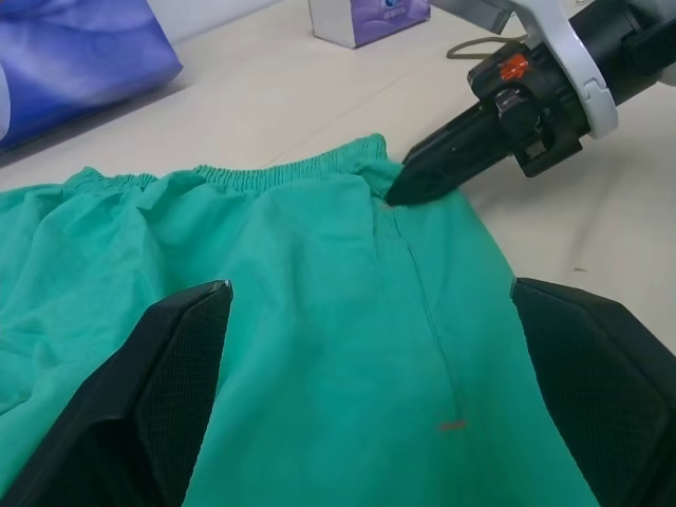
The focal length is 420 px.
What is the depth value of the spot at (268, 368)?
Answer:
6 in
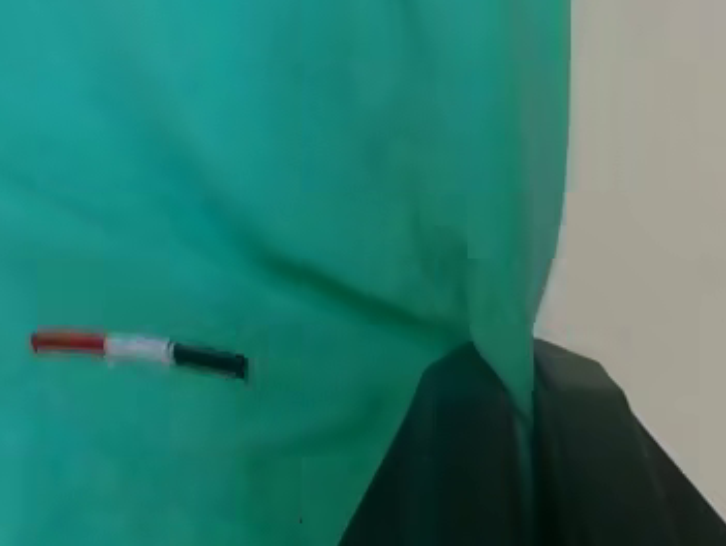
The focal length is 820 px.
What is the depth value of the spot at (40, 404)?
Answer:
5 in
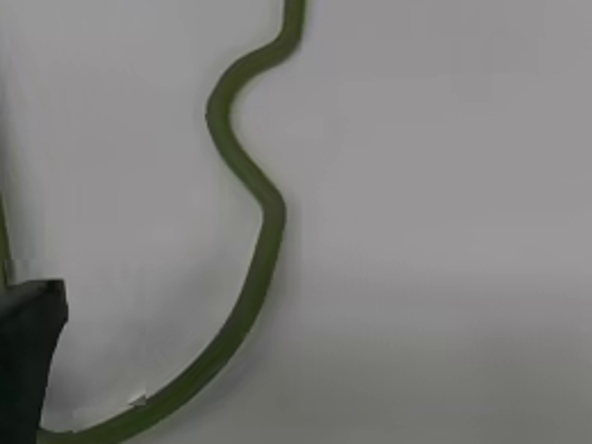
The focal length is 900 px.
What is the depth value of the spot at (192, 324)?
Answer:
6 in
